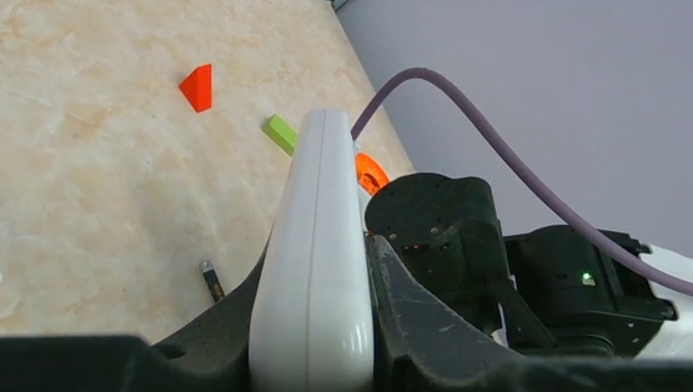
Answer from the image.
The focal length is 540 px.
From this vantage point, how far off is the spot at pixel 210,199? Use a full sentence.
The camera is separated from the spot at pixel 210,199 by 513 millimetres.
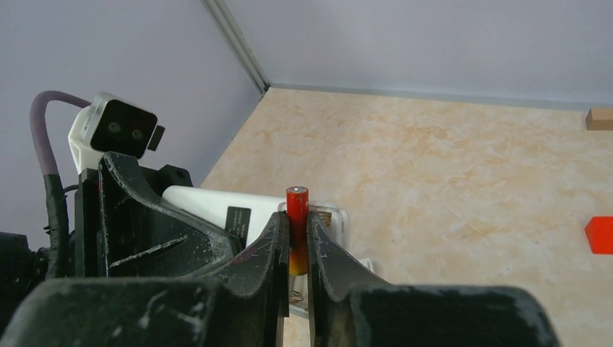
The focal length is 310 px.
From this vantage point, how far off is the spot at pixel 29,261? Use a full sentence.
The camera is separated from the spot at pixel 29,261 by 210 millimetres.
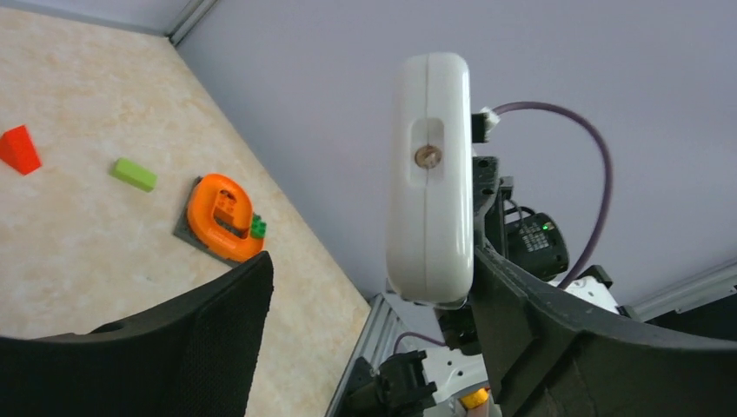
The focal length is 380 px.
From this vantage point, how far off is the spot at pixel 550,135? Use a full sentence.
The camera is separated from the spot at pixel 550,135 by 705 millimetres.
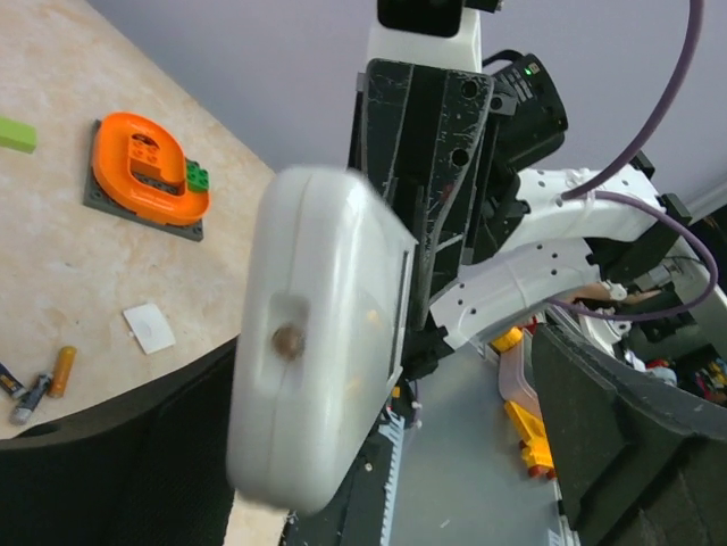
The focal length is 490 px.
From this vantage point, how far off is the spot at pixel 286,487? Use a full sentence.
The camera is separated from the spot at pixel 286,487 by 84 millimetres.
